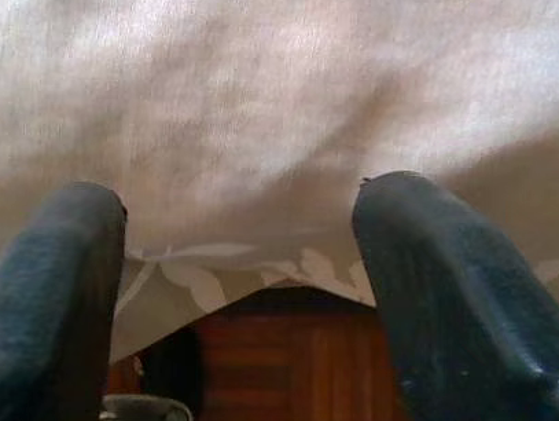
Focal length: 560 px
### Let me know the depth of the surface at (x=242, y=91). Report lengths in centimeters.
approx. 13.5 cm

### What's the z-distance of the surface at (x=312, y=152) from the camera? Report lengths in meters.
approx. 0.139 m

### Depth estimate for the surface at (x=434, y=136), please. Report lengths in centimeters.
approx. 13.8 cm

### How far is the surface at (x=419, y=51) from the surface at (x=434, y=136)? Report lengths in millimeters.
approx. 20 mm

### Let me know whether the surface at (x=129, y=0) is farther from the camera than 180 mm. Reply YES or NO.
NO

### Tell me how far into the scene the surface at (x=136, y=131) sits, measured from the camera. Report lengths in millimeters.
approx. 134 mm

